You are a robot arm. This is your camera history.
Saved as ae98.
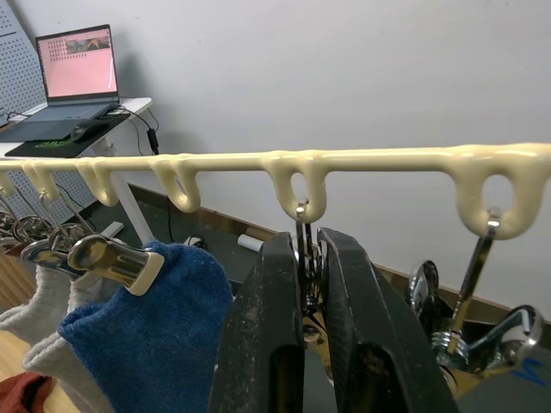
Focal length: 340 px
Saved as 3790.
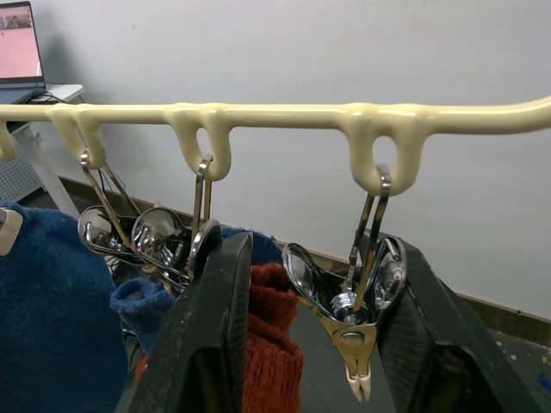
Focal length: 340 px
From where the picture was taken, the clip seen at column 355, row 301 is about 8.2 cm away.
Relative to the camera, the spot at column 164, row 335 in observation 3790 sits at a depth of 6.4 cm.
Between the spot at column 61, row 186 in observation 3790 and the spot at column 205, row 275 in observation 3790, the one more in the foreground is the spot at column 205, row 275 in observation 3790.
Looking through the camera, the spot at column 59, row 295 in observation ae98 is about 18.9 cm away.
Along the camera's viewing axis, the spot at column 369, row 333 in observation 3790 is 8.2 cm out.
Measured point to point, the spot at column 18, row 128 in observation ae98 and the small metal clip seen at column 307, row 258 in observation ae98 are 131.0 cm apart.
